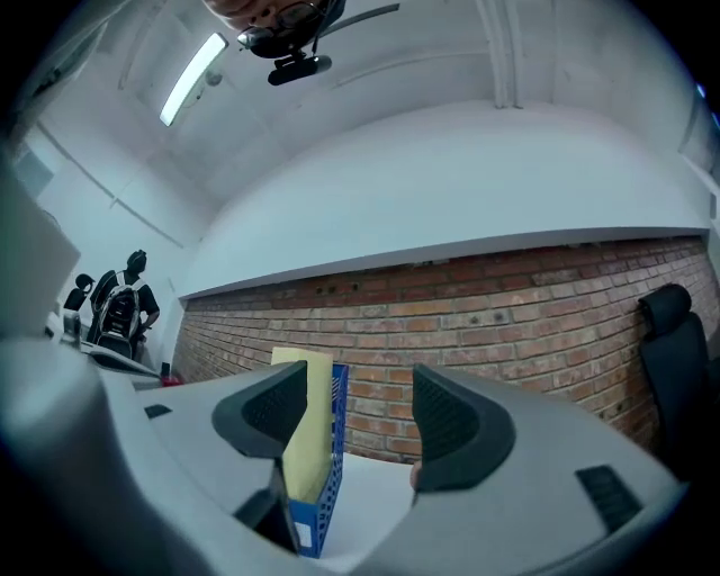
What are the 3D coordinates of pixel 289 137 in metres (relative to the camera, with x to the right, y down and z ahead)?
(-0.783, -1.618, 1.463)

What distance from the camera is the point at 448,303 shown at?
54.3 cm

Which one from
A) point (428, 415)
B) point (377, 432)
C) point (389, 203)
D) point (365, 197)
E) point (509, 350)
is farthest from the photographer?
point (365, 197)

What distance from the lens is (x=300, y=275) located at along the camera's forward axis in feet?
2.535

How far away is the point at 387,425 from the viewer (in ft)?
1.479

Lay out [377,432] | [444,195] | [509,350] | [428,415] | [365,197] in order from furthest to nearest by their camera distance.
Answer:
[365,197], [444,195], [377,432], [509,350], [428,415]

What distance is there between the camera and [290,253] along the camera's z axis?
0.773m

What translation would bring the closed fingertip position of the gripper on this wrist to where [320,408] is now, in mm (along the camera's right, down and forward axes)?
(-34, 73, 41)

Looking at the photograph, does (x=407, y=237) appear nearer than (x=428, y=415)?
No

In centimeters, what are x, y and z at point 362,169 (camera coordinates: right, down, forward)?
(1.3, -63.5, 84.1)

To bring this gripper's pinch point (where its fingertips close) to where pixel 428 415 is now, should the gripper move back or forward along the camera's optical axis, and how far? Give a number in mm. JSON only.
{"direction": "back", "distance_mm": 33}

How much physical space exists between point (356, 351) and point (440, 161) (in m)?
0.885

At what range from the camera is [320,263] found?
666 mm

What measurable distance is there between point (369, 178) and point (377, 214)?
0.940ft

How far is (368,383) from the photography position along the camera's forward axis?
1.762 feet

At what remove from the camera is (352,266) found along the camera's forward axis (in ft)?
2.184

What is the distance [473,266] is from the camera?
0.552m

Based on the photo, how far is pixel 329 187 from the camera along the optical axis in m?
0.895

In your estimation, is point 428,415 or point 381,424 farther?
point 381,424

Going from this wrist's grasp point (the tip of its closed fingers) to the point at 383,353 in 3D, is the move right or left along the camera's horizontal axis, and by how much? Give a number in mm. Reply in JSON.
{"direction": "right", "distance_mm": 85}

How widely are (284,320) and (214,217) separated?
283.6 centimetres

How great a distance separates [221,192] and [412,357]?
3386 millimetres

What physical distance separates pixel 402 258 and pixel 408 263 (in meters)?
0.088

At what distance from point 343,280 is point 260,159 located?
7.112 ft

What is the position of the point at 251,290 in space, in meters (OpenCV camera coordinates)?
(-0.743, 0.047, 1.048)

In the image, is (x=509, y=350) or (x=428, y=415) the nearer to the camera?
(x=428, y=415)

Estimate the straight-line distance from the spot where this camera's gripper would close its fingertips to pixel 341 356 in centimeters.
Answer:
56.0
